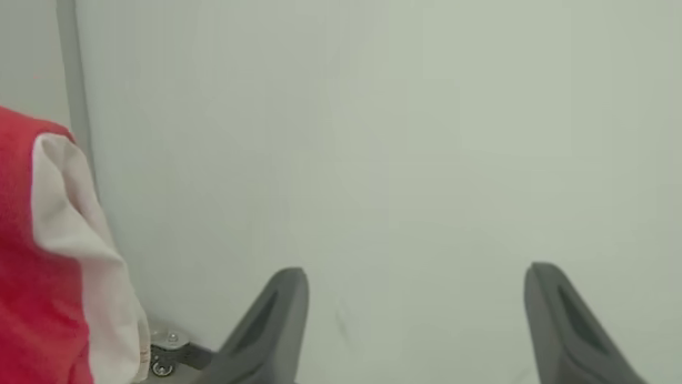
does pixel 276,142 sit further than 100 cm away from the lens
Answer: no
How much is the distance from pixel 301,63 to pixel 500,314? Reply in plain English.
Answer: Around 41 cm.
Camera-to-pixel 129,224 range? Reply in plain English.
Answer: About 100 cm.
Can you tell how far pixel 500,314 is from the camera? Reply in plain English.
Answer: Somewhere near 69 cm.
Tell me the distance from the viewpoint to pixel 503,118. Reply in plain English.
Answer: About 64 cm.
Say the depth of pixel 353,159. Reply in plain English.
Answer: Roughly 75 cm from the viewpoint.
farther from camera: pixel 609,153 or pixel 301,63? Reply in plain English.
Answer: pixel 301,63
